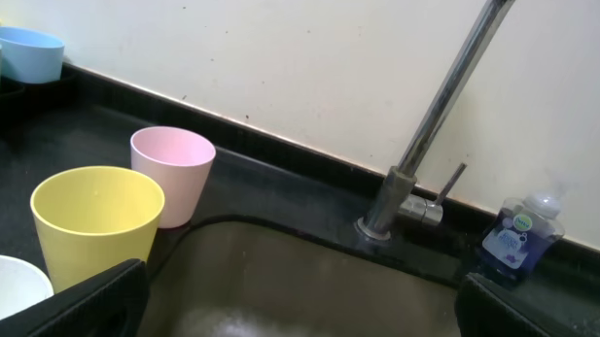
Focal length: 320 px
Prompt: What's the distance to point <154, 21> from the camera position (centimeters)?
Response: Its depth is about 45.8 centimeters.

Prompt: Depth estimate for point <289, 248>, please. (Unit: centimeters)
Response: 38.6 centimeters, roughly.

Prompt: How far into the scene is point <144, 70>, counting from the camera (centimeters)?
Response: About 48.9 centimeters from the camera.

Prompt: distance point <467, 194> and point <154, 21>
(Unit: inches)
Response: Looks like 21.6 inches.

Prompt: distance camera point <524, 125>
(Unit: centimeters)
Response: I'd say 46.5 centimeters.

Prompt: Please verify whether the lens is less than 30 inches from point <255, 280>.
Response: Yes.

